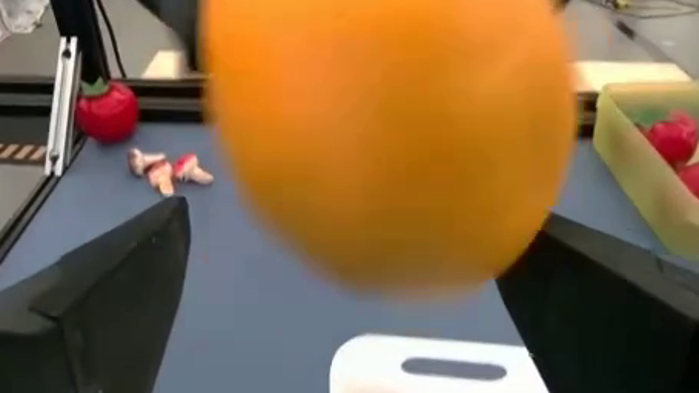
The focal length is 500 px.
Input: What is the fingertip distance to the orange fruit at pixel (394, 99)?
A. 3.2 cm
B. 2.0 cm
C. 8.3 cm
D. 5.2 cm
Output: D. 5.2 cm
